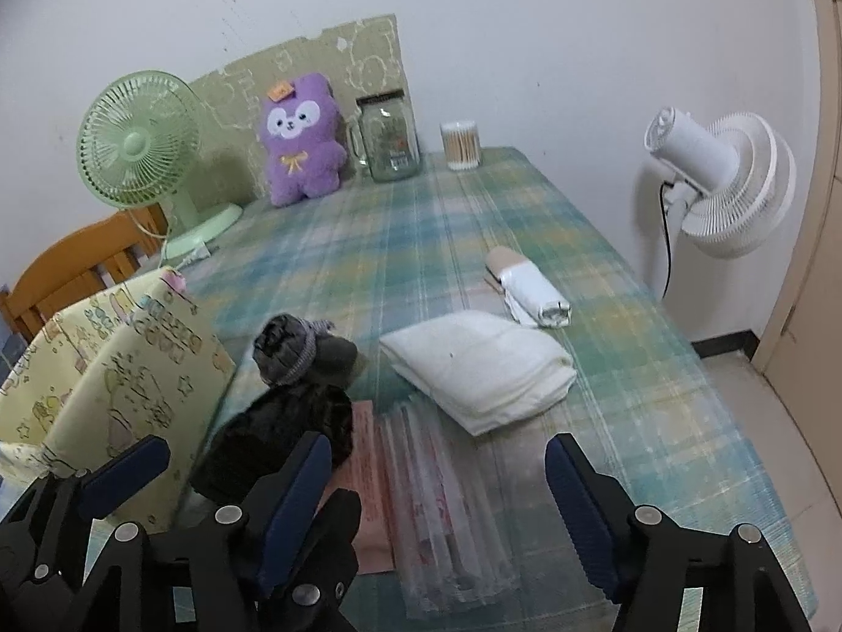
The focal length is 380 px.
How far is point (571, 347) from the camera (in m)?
0.22
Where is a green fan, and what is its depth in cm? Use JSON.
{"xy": [152, 148], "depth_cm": 36.7}
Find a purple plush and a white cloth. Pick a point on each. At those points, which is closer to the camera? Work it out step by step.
Purple plush: pixel (305, 159), depth ≈ 50.3 cm
White cloth: pixel (493, 372), depth ≈ 17.4 cm
Depths: 17.4 < 50.3
Closer: white cloth
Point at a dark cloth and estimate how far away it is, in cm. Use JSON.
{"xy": [251, 446], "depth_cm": 15.7}
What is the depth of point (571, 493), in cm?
9.1
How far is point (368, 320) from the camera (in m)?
0.28
